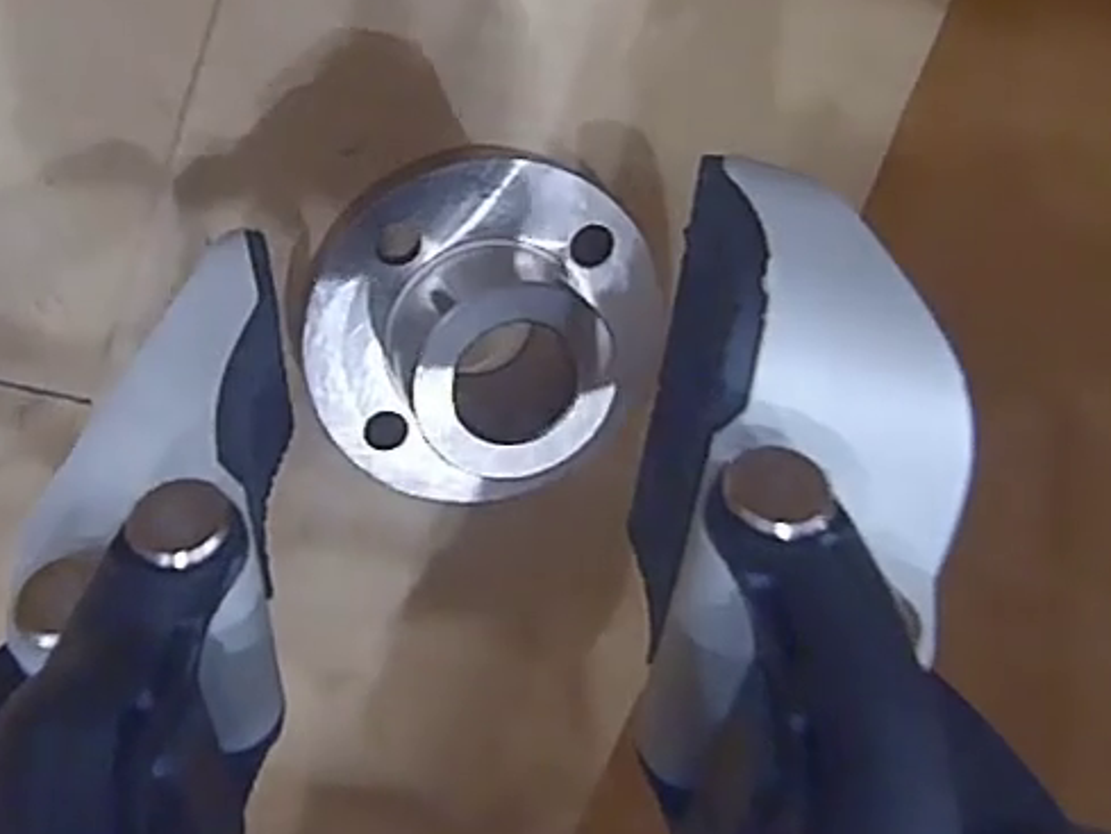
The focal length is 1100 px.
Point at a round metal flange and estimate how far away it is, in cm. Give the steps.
Pixel: (396, 342)
Edge pixels: (337, 445), (613, 200)
Size in the image = √((613 − 337)² + (445 − 200)²) = 369 px
True size ≈ 5.5 cm
Depth = focal length × true size / size in the image = 1100 × 5.5 / 369 = 16.4 cm
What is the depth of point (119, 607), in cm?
8.1
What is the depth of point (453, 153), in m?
0.160
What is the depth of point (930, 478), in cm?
9.7
